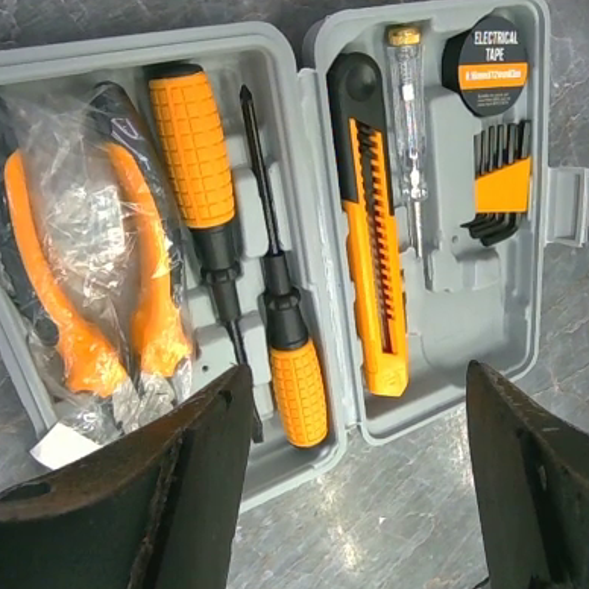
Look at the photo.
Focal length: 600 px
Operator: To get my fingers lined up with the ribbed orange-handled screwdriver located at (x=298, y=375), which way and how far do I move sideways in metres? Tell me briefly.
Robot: Just about 0.027 metres left.
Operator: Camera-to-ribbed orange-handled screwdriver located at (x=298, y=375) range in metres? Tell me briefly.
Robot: Roughly 0.262 metres from the viewpoint.
